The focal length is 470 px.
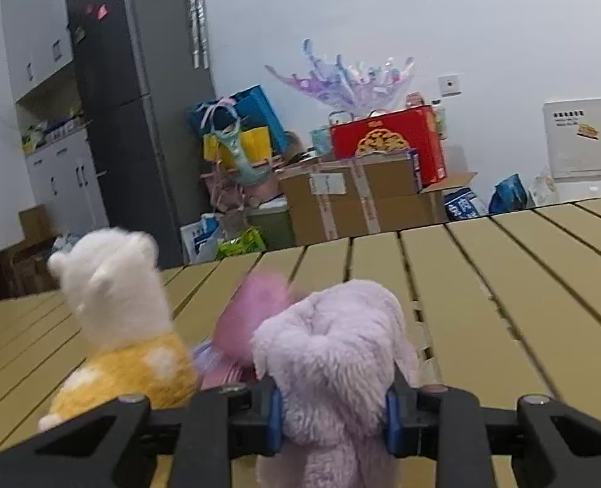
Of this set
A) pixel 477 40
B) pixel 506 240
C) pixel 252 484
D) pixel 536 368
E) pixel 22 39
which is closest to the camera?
pixel 252 484

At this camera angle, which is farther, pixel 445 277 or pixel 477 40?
pixel 477 40

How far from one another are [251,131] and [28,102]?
2.29 metres

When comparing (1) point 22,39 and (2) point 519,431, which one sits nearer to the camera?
(2) point 519,431

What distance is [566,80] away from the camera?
5.473 ft

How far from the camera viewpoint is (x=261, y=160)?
2205mm

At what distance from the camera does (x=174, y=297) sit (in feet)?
1.76

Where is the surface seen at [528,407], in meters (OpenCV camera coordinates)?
(0.045, 0.033, 0.082)

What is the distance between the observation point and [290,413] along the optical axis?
4.28 inches

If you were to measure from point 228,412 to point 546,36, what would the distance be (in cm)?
209.3

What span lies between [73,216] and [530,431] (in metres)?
3.46

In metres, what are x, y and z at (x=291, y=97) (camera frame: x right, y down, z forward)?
(-0.052, -0.735, 2.270)

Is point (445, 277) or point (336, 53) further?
point (336, 53)

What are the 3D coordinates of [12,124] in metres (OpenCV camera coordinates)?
(-2.314, -0.954, 3.141)

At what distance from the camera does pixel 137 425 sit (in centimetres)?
8.1

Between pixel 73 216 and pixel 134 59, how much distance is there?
1502 millimetres

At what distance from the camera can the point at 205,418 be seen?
0.273ft

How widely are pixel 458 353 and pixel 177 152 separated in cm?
218.3

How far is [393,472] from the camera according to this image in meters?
0.11

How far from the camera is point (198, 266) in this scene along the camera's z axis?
2.167 ft

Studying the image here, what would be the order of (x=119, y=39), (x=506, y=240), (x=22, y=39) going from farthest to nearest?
(x=22, y=39)
(x=119, y=39)
(x=506, y=240)

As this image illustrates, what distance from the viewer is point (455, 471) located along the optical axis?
6.2cm

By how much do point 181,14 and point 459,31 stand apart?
147.0cm
